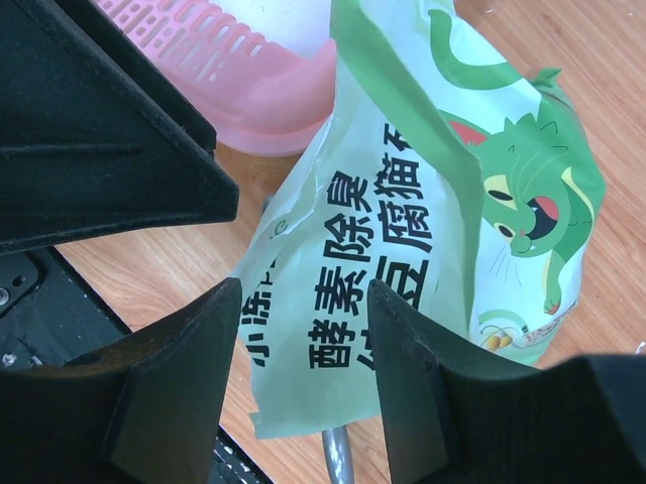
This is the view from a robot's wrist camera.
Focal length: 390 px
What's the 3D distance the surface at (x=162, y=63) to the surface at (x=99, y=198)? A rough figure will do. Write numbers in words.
Seventeen centimetres
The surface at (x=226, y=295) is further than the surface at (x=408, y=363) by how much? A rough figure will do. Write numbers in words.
Four centimetres
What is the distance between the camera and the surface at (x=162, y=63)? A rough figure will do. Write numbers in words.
Twenty-four centimetres
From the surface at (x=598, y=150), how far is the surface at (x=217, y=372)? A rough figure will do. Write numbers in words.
Thirty-seven centimetres
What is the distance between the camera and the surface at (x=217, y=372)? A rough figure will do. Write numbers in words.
Twelve centimetres
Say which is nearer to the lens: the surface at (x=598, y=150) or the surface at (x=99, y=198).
The surface at (x=99, y=198)
